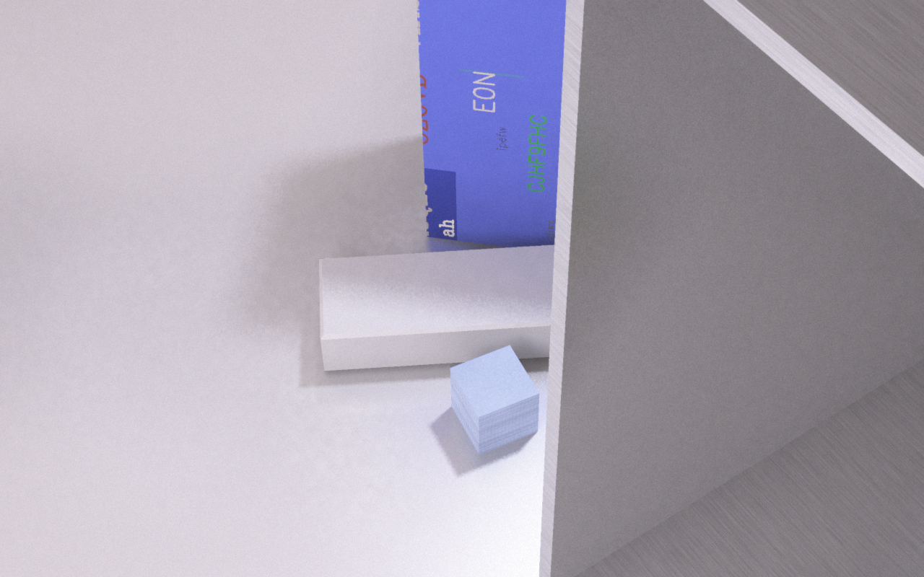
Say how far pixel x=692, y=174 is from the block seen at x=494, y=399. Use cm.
About 18.4 cm.
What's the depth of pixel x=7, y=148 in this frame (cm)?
About 72.6 cm.
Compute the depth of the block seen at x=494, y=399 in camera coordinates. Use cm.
About 60.7 cm.
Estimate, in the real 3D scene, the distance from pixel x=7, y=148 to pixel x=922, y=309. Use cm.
About 39.5 cm.
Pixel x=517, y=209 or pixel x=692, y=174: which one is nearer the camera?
Pixel x=692, y=174.
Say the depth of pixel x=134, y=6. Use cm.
About 78.5 cm.
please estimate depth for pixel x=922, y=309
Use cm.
About 60.5 cm.
